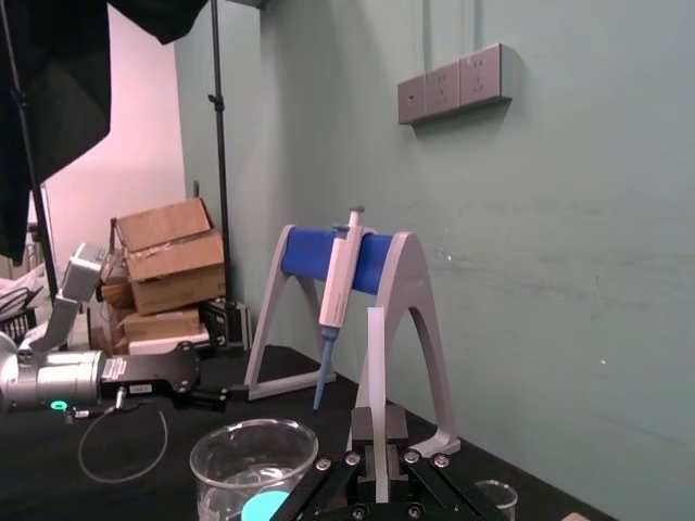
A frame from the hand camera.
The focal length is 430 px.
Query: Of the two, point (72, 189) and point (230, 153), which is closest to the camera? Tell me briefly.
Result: Going with point (230, 153).
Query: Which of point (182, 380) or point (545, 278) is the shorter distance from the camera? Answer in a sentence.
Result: Point (182, 380) is nearer.
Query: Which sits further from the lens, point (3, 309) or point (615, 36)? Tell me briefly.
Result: Point (3, 309).
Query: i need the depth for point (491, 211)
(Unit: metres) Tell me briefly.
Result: Maybe 0.792 meters.
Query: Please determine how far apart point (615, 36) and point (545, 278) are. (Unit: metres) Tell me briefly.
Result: approx 0.368 meters
